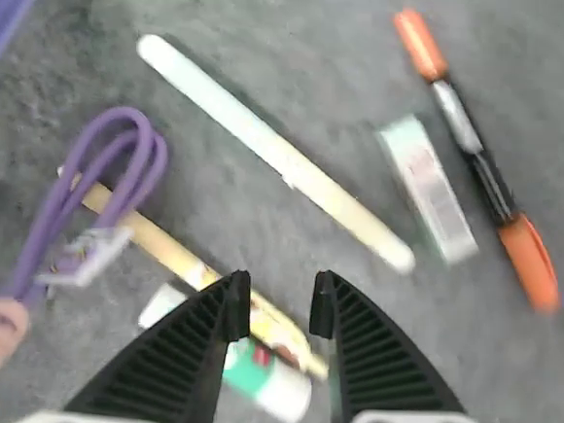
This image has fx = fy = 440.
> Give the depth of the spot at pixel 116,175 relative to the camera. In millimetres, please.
191
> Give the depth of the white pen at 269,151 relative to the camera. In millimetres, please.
184
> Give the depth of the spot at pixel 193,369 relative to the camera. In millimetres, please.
92
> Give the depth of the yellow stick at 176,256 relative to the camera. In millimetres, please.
188
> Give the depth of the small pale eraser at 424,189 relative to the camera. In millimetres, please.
181
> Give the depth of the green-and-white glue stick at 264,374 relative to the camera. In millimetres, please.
190
